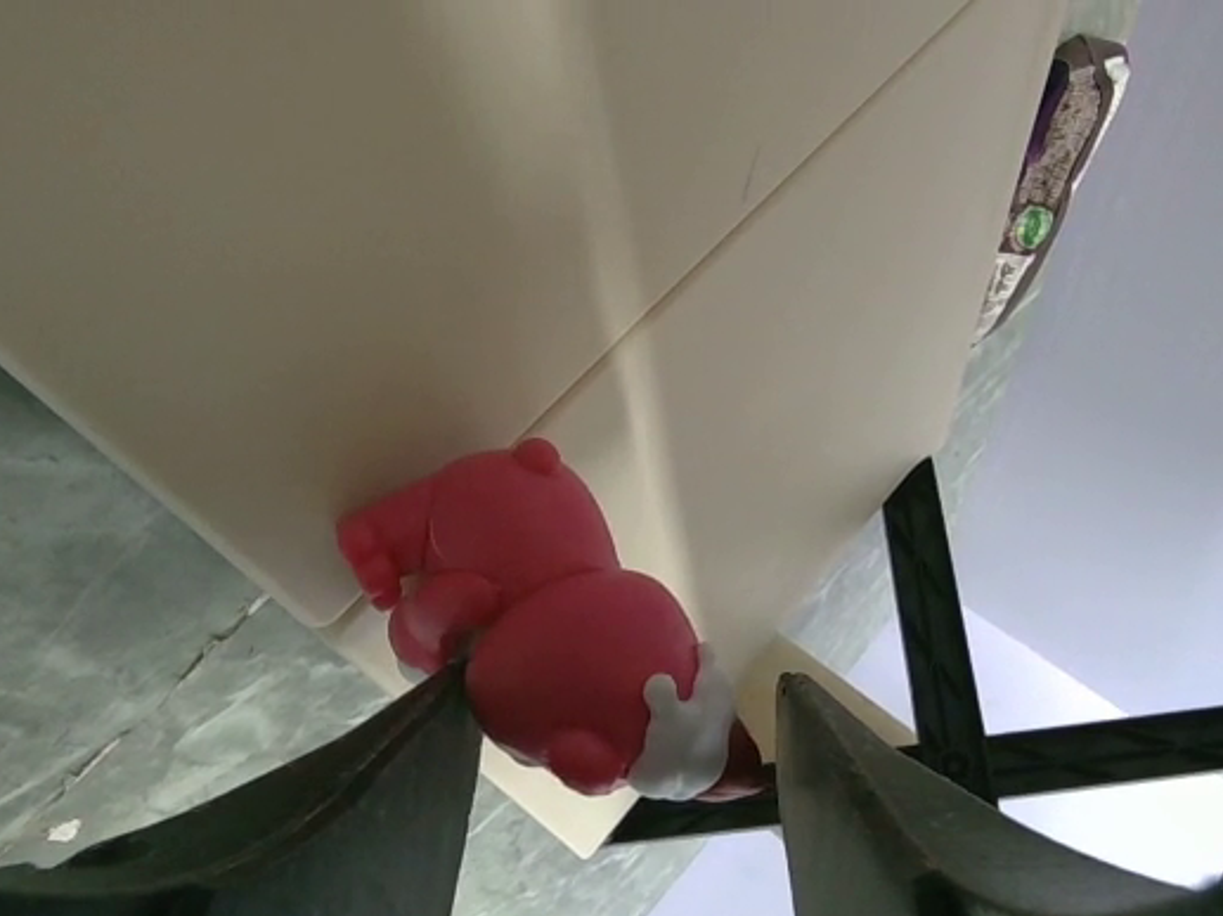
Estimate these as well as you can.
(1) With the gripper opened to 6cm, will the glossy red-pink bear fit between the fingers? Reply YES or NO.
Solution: YES.
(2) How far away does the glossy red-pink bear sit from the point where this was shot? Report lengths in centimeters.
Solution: 14.1cm.
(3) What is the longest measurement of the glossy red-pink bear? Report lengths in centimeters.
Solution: 6.4cm.
